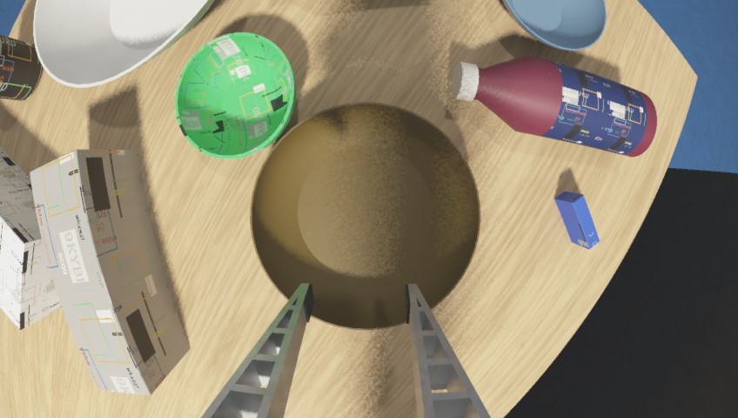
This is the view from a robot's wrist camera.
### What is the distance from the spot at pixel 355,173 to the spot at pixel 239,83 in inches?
5.1

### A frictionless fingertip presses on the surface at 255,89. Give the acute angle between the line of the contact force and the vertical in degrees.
0

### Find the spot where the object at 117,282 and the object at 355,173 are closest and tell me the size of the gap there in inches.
4.8

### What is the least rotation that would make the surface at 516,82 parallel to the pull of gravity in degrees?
62

